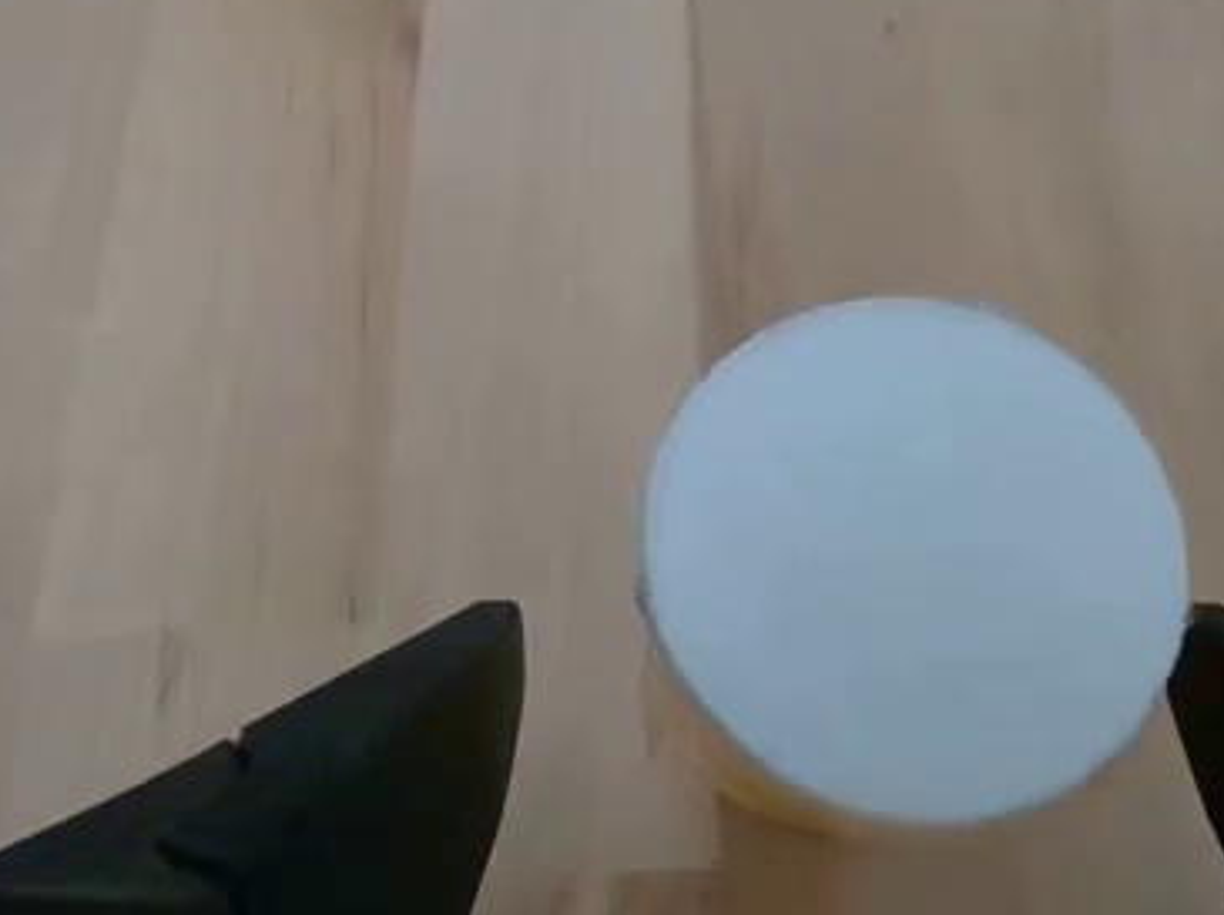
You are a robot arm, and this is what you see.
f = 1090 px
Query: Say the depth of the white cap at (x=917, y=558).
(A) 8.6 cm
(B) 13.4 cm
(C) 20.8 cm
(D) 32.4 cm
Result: A
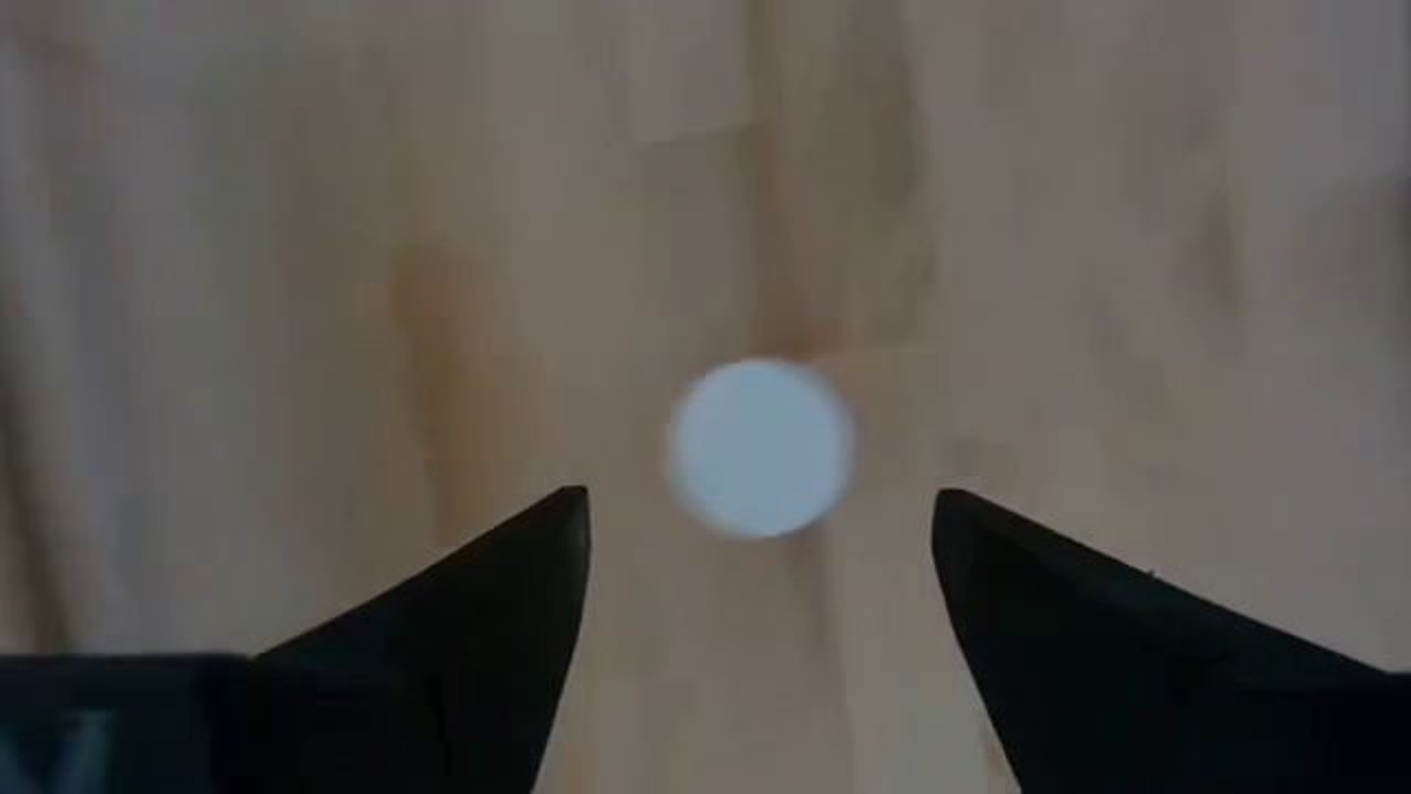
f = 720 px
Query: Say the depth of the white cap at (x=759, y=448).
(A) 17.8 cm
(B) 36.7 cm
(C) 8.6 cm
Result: A
